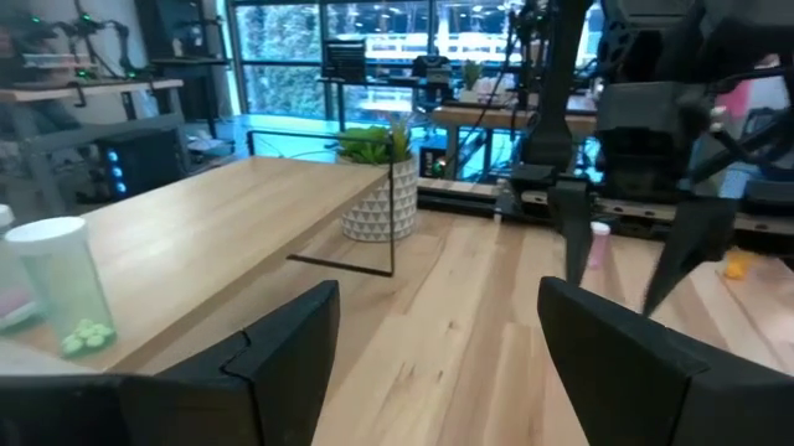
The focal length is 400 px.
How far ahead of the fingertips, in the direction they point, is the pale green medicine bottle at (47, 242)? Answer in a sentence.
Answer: To be level with the pale green medicine bottle at (47, 242), the gripper must still advance 2.2 in.
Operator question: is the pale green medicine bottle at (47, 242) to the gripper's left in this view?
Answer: Yes.
